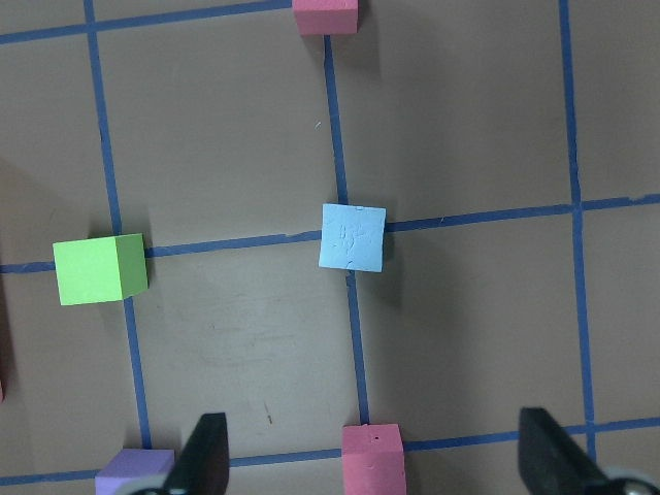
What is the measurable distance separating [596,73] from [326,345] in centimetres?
39.0

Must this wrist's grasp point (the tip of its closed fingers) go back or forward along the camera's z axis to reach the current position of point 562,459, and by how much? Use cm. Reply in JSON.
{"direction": "back", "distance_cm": 4.3}

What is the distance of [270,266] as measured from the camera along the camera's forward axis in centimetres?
50.1

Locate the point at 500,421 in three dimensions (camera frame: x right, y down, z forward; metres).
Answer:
(0.178, 0.182, 0.506)

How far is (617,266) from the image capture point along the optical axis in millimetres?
491

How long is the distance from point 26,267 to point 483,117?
19.77 inches

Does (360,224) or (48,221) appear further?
(48,221)

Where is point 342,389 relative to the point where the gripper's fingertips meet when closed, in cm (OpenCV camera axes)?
(-0.2, 9.1, 34.8)

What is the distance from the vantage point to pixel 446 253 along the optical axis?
49.5 centimetres

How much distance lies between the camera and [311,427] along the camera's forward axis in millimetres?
512

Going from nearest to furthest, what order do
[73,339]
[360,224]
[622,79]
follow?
1. [360,224]
2. [622,79]
3. [73,339]

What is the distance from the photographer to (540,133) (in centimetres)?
48.4

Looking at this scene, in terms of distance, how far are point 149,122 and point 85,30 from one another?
113mm

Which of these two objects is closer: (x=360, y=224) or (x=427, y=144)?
(x=360, y=224)

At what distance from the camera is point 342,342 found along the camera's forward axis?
505mm

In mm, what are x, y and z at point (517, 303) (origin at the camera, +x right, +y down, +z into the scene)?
(191, 56, 497)

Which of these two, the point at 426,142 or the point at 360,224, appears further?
the point at 426,142

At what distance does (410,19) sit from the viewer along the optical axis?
48.0cm

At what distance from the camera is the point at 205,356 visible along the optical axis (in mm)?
509

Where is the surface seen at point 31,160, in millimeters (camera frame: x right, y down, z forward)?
(-315, -93, 498)

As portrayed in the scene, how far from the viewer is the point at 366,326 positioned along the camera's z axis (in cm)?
50.3

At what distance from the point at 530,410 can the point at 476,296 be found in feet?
1.209

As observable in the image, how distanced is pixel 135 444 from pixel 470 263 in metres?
0.409

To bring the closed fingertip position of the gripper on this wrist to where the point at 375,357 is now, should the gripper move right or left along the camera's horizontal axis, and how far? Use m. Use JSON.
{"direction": "right", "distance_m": 0.033}

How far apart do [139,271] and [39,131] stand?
7.14 inches

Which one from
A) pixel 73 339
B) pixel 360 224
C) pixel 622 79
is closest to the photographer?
pixel 360 224

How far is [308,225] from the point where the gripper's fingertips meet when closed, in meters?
0.349
